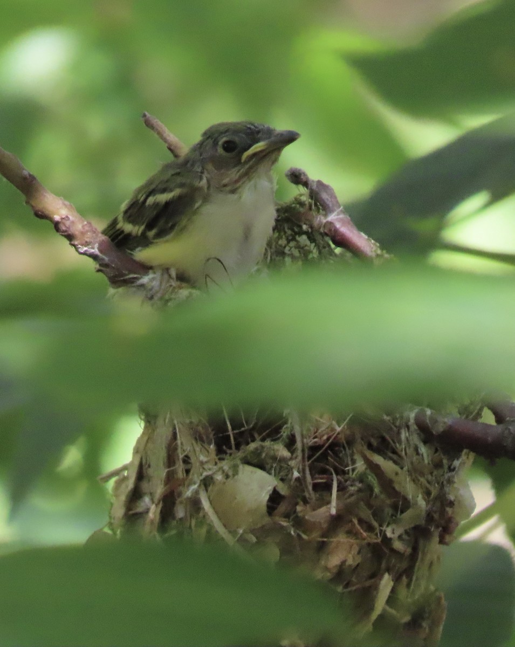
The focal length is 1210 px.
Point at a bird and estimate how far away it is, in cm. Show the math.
Pixel: (207, 206)
Endpoints: (143, 262), (294, 130)
Span in the image = √((294 - 143)² + (262 - 130)²) = 201 px
True span ≈ 6.6 cm
Depth = focal length · true span / span in the image = 1210 · 6.6 / 201 = 39.7 cm
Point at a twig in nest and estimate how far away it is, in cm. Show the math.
Pixel: (334, 217)
Endpoints: (291, 168), (370, 257)
Span in the image = √((370 - 291)² + (257 - 168)²) = 119 px
True span ≈ 3.3 cm
Depth = focal length · true span / span in the image = 1210 · 3.3 / 119 = 33.6 cm
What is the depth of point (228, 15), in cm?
26.5
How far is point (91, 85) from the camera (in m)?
0.34
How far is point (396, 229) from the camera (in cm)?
30.2
